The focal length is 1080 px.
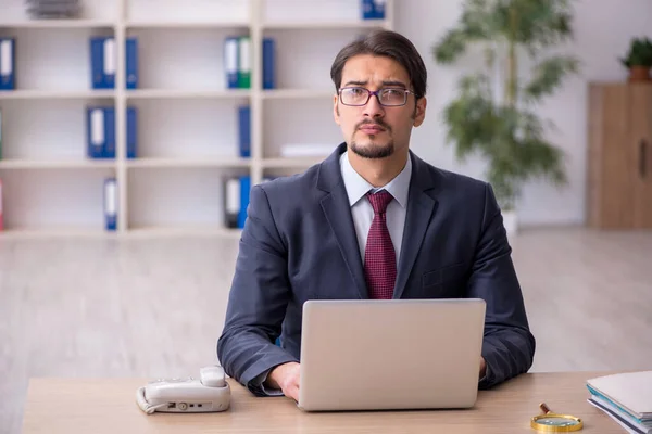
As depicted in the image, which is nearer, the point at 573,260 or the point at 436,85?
the point at 573,260

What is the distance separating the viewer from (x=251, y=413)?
5.80 ft

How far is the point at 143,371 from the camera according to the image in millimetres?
4125

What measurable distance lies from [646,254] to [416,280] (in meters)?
4.97

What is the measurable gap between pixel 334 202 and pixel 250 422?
0.65 m

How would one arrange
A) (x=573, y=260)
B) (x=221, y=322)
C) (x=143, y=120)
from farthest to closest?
(x=143, y=120), (x=573, y=260), (x=221, y=322)

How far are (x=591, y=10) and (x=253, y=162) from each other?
2.76 m

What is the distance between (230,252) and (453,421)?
5243mm

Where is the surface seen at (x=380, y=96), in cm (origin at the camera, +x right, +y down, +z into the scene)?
(11, -24, 215)

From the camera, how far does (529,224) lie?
8156mm

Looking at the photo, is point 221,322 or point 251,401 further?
point 221,322

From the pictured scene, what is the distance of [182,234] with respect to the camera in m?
7.56

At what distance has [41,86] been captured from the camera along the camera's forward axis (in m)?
7.66

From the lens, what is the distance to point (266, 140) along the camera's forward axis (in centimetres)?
792

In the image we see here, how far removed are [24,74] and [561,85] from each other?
385 cm

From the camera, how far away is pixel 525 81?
25.9 feet

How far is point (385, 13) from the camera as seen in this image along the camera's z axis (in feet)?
24.8

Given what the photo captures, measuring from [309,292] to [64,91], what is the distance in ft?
18.4

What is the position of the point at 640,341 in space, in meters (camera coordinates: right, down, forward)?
(1.35, 0.53, 4.64)

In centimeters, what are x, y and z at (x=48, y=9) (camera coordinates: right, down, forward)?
(-188, -141, 731)

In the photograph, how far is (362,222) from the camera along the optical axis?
2.26 meters

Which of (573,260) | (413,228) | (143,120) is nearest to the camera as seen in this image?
(413,228)
